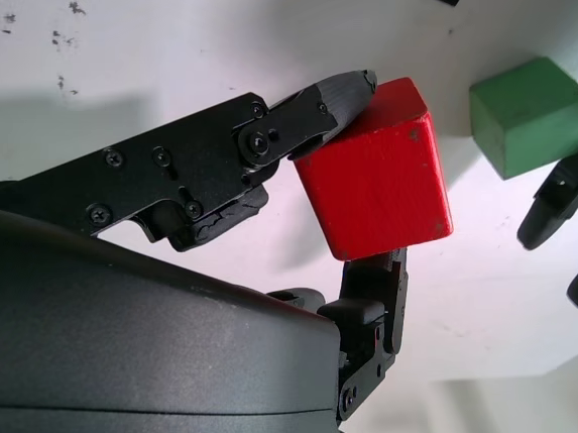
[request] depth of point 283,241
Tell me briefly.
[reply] 32.0 centimetres or so.
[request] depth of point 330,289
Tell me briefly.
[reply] 38.2 centimetres or so.
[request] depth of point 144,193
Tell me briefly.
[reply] 8.1 centimetres or so.
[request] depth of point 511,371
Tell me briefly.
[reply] 63.4 centimetres or so.
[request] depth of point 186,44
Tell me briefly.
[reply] 20.6 centimetres or so.
